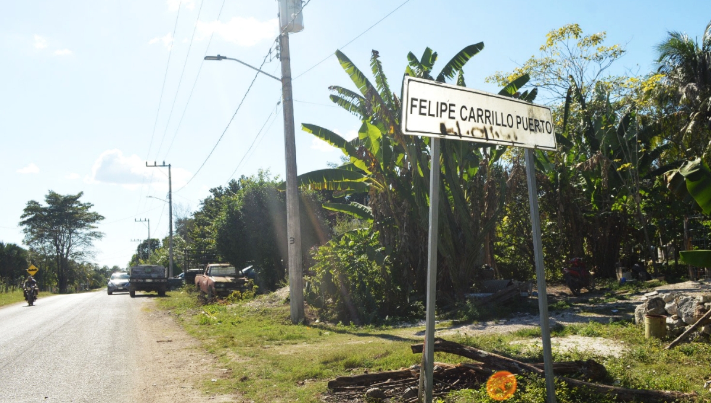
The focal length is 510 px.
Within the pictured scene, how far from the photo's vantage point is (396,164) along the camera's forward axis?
14.2 metres

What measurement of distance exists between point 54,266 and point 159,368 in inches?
2532

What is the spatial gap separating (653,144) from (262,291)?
1690 centimetres

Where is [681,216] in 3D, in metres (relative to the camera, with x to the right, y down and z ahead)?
(10.72, 0.50, 16.73)

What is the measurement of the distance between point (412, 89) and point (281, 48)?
11.7 m

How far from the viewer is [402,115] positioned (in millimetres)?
3730

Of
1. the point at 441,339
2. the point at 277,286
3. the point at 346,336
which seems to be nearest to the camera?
the point at 441,339

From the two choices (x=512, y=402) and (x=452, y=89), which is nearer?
(x=452, y=89)

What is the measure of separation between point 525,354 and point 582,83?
50.8 ft

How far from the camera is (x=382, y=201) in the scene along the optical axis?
1460 centimetres

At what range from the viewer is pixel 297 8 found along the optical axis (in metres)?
15.0

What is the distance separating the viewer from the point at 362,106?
46.0ft

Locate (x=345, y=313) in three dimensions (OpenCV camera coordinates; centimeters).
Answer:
(-26, 304, 1377)

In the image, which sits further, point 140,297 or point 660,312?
point 140,297

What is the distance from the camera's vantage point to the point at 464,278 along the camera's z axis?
13789 millimetres

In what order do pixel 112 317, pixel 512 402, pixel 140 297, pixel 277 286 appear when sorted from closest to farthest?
1. pixel 512 402
2. pixel 112 317
3. pixel 277 286
4. pixel 140 297

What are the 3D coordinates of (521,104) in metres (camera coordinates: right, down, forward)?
(1.42, -0.83, 4.36)

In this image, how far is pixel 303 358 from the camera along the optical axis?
27.8 ft

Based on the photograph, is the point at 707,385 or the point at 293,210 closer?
the point at 707,385

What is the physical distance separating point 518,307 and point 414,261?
3136 mm

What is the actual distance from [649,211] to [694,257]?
37.5ft

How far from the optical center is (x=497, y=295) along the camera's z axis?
12.6 meters

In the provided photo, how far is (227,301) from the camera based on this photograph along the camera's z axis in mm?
20281
